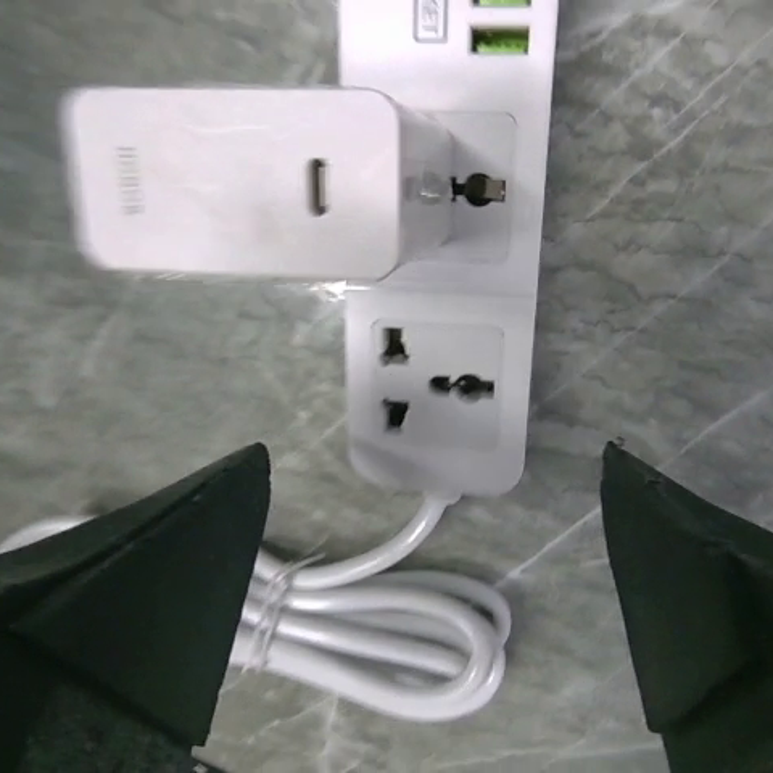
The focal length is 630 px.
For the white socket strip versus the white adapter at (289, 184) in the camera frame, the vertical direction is down.
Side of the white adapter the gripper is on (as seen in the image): right
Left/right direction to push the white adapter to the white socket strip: right.
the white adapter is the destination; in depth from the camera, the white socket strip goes closer
